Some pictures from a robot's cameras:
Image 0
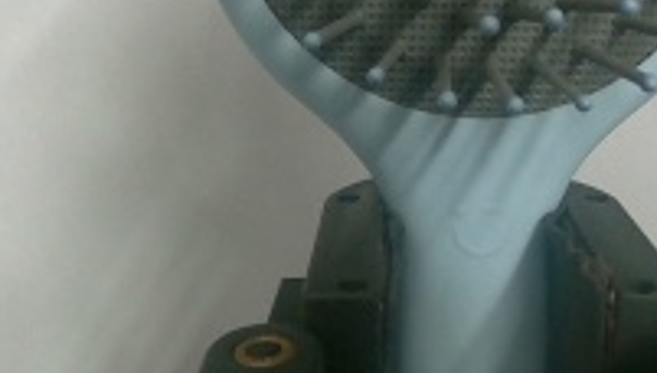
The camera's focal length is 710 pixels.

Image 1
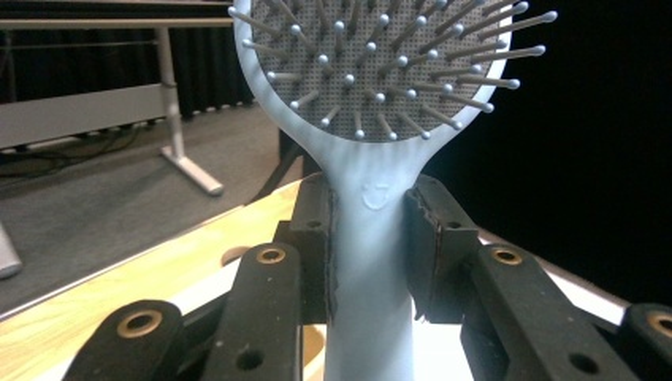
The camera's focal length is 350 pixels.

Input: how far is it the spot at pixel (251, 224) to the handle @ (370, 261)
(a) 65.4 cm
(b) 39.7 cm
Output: (b) 39.7 cm
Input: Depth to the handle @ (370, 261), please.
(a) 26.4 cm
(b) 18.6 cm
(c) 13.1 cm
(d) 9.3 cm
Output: (d) 9.3 cm
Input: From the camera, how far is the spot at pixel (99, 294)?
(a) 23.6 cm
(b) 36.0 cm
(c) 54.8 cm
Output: (b) 36.0 cm
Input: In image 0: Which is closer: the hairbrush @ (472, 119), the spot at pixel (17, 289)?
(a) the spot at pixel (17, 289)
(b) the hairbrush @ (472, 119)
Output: (b) the hairbrush @ (472, 119)
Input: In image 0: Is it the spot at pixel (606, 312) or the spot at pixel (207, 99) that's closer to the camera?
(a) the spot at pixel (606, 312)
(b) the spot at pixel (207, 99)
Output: (a) the spot at pixel (606, 312)
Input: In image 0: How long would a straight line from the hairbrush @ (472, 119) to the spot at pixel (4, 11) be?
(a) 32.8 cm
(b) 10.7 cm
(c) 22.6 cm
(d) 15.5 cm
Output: (d) 15.5 cm
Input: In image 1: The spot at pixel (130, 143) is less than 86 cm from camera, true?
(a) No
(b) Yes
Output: (a) No
